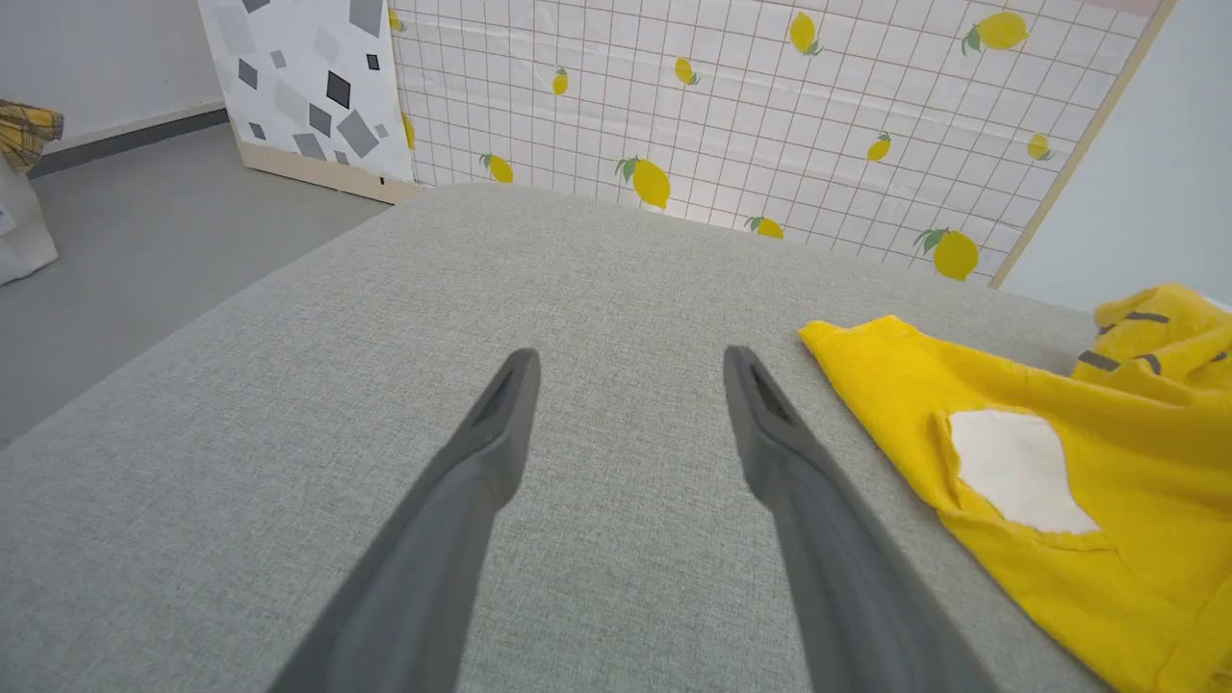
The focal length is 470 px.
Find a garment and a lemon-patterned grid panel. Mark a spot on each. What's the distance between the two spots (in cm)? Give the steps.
Garment: pixel (1059, 480), depth ~ 20.7 cm
Lemon-patterned grid panel: pixel (770, 124), depth ~ 81.4 cm
Gap in the image plane ~ 43.3 cm
Depth gap = 81.4 - 20.7 = 60.7 cm
Distance = sqrt(gap in the image plane**2 + depth gap**2) = sqrt(43.3**2 + 60.7**2) = 74.6 cm
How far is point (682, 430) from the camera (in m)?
0.23
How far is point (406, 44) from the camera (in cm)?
91.6
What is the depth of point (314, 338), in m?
0.26
